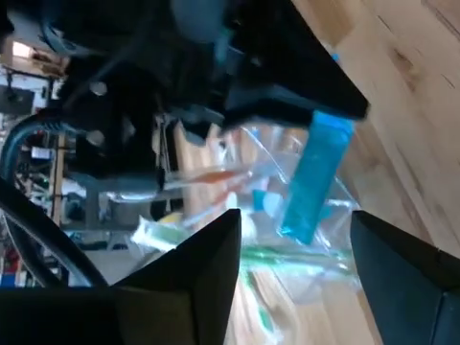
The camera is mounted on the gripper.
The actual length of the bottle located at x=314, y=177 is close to 67 mm.
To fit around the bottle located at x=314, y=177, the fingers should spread 20 mm.
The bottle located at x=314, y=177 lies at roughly 160 mm from the camera.
